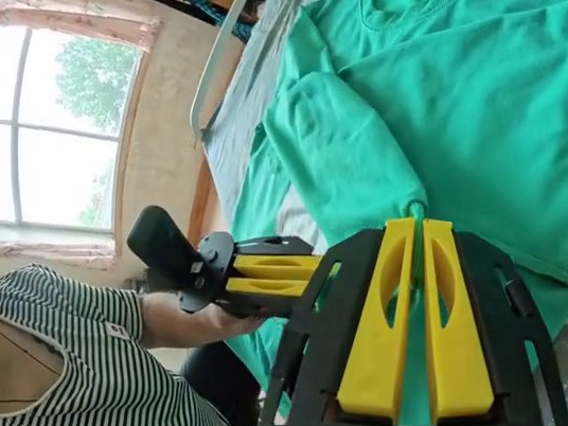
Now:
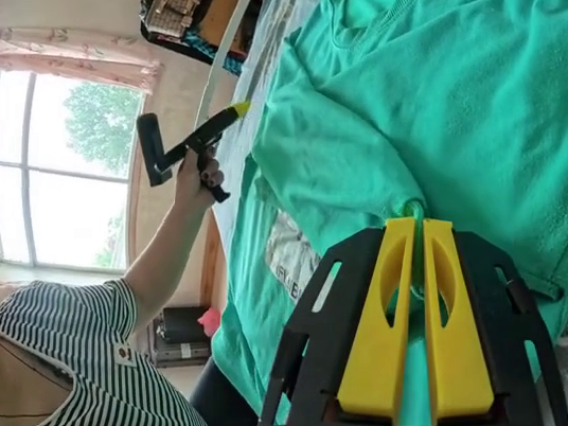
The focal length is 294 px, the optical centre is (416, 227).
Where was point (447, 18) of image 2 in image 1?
[491, 23]
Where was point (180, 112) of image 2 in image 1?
[176, 71]
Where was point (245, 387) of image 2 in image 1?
[245, 353]
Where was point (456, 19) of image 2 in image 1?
[499, 26]
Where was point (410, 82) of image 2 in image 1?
[448, 77]
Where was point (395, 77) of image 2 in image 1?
[433, 71]
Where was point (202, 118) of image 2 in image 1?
[206, 80]
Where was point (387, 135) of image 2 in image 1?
[421, 124]
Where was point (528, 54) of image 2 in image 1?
[566, 75]
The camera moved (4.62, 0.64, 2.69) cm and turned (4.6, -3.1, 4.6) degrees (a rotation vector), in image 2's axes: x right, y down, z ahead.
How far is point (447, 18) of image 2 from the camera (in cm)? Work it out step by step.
Match in image 1: (491, 23)
Lens distortion: too large to triangulate
Estimated depth ≈ 24.9 cm
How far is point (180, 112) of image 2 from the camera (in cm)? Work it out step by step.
Match in image 1: (176, 71)
Lens distortion: too large to triangulate
Estimated depth ≈ 259.5 cm
